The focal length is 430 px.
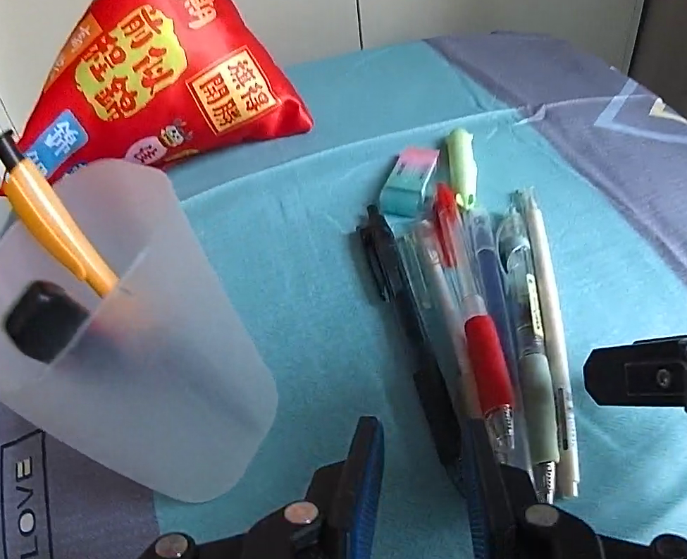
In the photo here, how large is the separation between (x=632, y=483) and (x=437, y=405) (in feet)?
0.248

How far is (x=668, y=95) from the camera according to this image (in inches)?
24.14

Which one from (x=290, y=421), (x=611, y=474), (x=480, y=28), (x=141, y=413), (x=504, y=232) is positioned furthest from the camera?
(x=480, y=28)

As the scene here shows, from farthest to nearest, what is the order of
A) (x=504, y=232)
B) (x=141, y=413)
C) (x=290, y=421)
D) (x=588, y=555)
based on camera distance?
(x=504, y=232) > (x=290, y=421) > (x=141, y=413) > (x=588, y=555)

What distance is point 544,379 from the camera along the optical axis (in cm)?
13.5

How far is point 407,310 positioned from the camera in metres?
0.171

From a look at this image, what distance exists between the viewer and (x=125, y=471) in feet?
0.352

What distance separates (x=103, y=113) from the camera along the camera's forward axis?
0.207 metres

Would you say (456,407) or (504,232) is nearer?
(456,407)

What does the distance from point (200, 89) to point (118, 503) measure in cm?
21.5

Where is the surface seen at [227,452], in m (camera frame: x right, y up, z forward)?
(-0.041, -0.056, 0.132)

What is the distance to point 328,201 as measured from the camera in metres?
0.226

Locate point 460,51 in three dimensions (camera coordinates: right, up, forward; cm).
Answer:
(9.6, 21.1, 34.5)

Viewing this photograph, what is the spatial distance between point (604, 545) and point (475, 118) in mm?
253

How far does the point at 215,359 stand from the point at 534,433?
0.101 m

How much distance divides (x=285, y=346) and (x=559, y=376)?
107 millimetres

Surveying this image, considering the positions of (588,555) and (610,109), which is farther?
(610,109)

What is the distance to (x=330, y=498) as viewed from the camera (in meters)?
0.085

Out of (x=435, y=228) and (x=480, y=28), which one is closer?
(x=435, y=228)

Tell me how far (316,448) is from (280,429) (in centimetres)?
1.6

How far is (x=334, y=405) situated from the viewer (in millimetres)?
153

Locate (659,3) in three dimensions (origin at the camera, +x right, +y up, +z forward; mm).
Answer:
(554, 559, 534)

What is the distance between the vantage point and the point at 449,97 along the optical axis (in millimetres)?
284
